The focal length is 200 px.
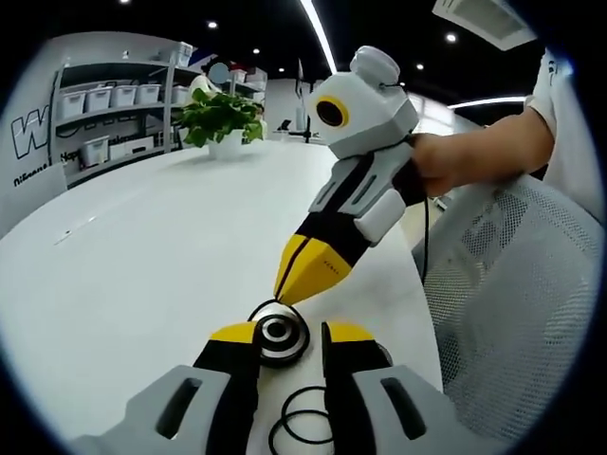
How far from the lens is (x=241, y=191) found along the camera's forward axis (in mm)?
413

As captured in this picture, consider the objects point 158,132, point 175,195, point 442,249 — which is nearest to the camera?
point 442,249

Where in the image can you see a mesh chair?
[512,303]

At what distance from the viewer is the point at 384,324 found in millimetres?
154

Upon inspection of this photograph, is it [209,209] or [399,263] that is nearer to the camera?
[399,263]

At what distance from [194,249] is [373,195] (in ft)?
0.684

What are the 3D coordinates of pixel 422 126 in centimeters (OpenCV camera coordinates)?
(353.4, -299.0, 438.6)

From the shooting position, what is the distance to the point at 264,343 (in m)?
0.115

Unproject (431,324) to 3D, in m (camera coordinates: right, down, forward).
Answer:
(0.130, 0.093, 0.150)

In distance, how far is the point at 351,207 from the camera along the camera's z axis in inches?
4.64

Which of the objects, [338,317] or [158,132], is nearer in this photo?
[338,317]

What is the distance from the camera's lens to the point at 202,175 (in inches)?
20.12

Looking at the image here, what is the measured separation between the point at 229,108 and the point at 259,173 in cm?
31.2

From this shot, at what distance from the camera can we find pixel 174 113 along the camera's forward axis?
211.9 cm

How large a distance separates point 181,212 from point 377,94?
12.89 inches

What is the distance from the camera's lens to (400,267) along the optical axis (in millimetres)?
231

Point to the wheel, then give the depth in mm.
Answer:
(277,334), 123 mm

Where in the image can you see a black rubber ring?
(254, 309)

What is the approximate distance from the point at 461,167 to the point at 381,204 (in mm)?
116

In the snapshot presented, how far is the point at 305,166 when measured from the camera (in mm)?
728
